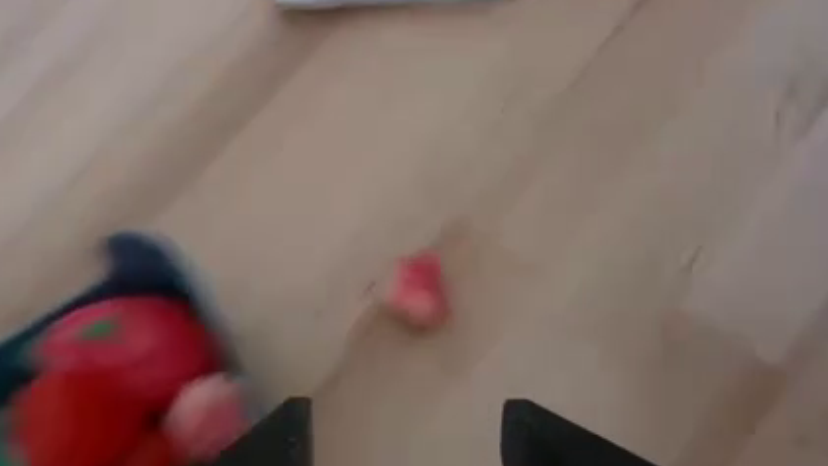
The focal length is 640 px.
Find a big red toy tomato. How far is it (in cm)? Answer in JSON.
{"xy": [138, 337], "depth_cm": 23.1}
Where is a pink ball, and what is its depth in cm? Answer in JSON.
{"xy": [203, 425], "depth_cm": 22.5}
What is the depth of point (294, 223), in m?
0.287
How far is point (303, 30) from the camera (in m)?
0.318
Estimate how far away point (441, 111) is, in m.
0.292
